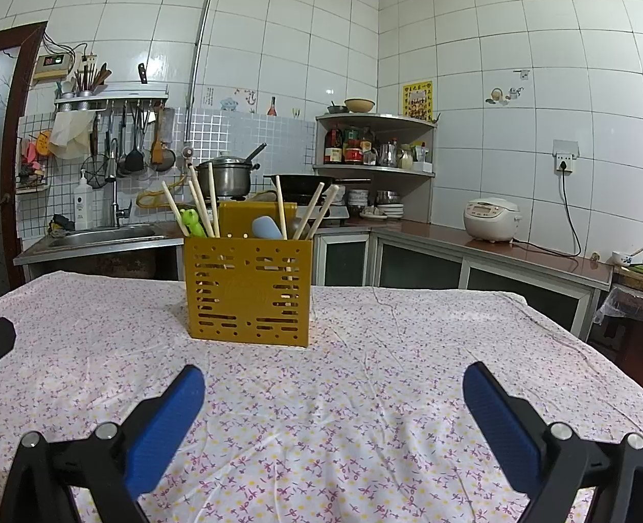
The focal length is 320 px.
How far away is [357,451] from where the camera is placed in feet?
0.677

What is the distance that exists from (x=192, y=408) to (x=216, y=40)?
1.863m

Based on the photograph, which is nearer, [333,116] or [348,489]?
[348,489]

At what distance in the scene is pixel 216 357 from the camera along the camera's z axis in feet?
1.064

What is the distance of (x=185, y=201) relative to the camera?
1.497 meters

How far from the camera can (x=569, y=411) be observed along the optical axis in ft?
0.722

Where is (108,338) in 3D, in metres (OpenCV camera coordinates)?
(-0.271, 0.094, 0.325)

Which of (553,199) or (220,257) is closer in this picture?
(220,257)

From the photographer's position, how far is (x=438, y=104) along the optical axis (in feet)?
5.576

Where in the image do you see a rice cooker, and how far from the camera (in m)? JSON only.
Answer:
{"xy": [491, 218], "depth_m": 1.208}

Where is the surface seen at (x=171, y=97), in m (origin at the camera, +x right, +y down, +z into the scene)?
(-0.763, -0.830, 1.308)

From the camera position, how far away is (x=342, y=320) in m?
0.444

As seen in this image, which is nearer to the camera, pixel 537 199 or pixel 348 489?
pixel 348 489

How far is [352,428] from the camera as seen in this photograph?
0.761ft

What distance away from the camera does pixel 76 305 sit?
400 mm

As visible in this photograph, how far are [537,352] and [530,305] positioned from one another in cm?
72.7

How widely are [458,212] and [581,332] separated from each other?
43.39 inches

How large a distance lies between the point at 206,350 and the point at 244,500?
20.4cm
